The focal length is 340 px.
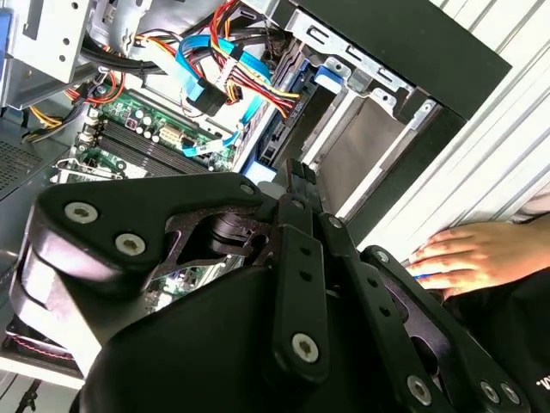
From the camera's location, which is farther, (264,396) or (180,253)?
(180,253)

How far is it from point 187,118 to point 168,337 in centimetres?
34.7

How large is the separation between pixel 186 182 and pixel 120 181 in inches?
0.75

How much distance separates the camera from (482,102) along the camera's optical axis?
0.663 ft

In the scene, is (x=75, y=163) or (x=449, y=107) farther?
(x=75, y=163)

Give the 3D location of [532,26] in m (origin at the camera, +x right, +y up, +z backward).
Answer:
(0.263, 0.181, -0.342)

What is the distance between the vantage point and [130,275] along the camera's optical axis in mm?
67

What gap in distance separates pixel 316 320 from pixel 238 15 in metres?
0.270

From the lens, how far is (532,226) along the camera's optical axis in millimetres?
457

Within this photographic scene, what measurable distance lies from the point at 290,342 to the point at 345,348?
2.2 centimetres

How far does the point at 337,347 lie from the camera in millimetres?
78

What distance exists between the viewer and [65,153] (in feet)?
1.268

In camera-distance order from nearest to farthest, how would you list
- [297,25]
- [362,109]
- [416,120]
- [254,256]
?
[254,256] < [297,25] < [416,120] < [362,109]

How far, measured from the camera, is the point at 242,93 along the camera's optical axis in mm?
359

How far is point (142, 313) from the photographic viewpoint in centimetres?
7.1

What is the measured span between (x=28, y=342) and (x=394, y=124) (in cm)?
40.4

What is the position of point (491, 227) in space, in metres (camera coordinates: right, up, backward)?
(0.292, -0.030, -0.451)

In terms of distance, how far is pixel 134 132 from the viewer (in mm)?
370

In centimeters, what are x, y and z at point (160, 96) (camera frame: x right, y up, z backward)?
(-12.3, 11.7, -36.7)

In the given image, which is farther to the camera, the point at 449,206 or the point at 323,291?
the point at 449,206

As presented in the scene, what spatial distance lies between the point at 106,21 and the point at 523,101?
0.436 m

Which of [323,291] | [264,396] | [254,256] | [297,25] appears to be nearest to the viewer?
[264,396]

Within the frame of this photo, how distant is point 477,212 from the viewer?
0.456 meters
